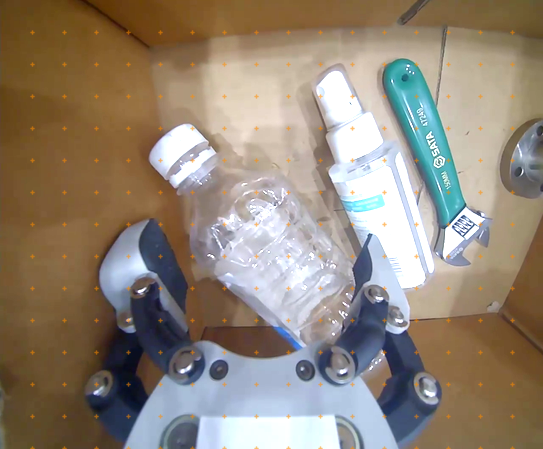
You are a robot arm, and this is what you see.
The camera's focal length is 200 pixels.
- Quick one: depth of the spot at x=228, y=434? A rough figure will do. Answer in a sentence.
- I'd estimate 5 cm.
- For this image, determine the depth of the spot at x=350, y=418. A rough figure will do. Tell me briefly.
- Maybe 5 cm.
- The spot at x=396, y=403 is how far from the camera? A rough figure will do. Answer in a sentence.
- I'd estimate 6 cm.
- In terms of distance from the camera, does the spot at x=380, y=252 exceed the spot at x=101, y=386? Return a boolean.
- True
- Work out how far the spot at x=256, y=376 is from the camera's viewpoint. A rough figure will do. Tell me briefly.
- Roughly 6 cm from the viewpoint.
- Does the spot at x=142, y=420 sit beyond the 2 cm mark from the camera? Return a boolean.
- True
